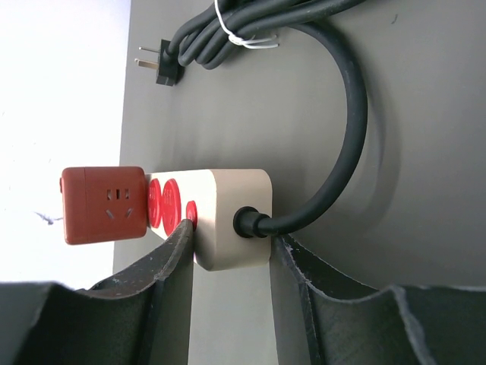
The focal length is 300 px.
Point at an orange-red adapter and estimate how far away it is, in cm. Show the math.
Position in the image: (102, 204)
Edge pixels: (103, 166), (106, 241)
Size in the image = sqrt((106 - 103)**2 + (241 - 166)**2) = 75 px
Actual size ~ 5.4 cm
Depth = focal length * actual size / size in the image = 300 * 5.4 / 75 = 21.6 cm
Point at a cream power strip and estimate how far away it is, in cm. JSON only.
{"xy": [228, 201], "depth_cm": 12.0}
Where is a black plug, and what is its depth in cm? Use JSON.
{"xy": [161, 65], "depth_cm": 27.3}
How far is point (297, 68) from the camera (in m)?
0.147
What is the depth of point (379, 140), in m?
0.110
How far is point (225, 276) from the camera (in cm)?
21.0
